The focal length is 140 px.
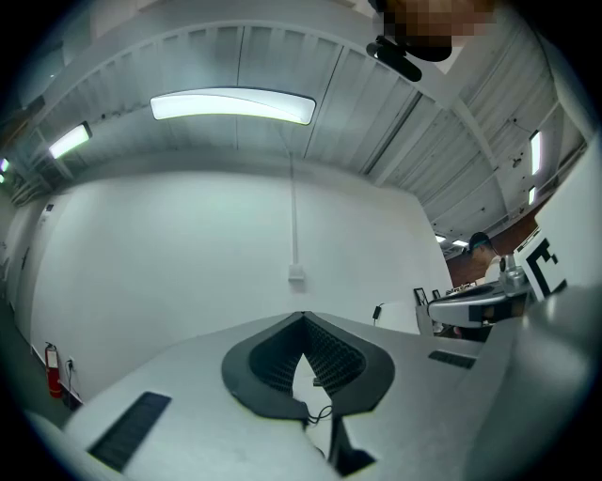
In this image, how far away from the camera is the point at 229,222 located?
88.3 centimetres

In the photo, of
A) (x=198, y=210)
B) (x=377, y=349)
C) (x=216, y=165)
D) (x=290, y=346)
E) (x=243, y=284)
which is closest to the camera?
(x=377, y=349)

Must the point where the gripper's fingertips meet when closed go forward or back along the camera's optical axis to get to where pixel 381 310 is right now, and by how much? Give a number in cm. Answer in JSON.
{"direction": "forward", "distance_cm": 46.1}

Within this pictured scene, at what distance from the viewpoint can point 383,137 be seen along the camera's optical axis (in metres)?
1.167

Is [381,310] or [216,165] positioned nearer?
[381,310]

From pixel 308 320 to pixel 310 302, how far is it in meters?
0.746

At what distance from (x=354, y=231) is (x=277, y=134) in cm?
116.4

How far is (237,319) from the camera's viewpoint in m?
0.647

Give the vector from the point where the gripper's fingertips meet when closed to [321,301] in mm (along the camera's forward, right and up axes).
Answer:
(686, 106, -302)

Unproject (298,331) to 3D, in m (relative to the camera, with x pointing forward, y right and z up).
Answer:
(0.096, -0.002, -0.068)

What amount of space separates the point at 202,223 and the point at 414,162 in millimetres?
2299

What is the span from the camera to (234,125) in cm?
104.7

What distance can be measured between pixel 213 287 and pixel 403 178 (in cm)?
233.6

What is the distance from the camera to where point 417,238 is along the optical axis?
130.3 centimetres

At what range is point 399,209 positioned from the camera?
4.746 feet

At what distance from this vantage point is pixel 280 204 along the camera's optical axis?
104.9 centimetres

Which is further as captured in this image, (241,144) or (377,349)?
(241,144)

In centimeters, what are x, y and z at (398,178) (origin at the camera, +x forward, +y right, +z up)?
(159.4, 128.9, 84.4)

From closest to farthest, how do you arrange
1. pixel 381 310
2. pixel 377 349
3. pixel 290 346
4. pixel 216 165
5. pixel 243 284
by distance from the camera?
pixel 377 349 → pixel 290 346 → pixel 381 310 → pixel 243 284 → pixel 216 165

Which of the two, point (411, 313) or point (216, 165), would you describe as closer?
point (411, 313)

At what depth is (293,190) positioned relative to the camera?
114.8cm

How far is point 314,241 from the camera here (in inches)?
38.14

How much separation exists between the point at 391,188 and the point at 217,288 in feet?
6.959

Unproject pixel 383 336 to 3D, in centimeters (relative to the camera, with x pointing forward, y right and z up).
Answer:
(6.5, 4.6, -5.5)

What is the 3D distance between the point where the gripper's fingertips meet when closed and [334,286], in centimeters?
80.8

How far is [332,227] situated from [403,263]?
2.396ft

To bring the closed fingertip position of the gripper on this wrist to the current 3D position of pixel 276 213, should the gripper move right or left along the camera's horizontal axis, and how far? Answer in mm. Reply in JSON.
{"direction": "left", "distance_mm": 193}
